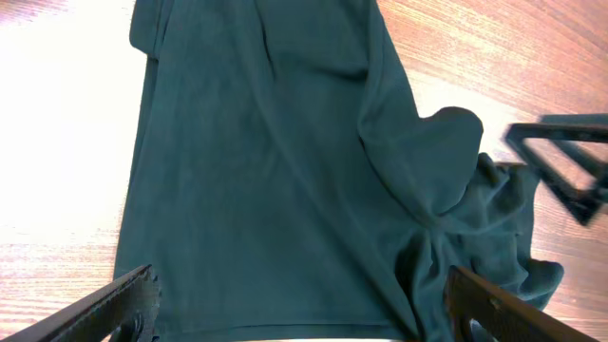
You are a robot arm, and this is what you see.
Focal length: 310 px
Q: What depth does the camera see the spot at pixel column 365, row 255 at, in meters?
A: 0.325 m.
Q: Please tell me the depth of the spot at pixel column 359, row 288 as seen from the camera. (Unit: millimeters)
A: 330 mm.
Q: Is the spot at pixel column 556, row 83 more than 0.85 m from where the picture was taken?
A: No.
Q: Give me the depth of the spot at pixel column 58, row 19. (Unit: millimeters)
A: 239 mm.
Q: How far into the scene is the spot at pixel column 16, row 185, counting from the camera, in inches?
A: 9.3 in.
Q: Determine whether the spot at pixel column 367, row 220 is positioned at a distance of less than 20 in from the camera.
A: Yes.
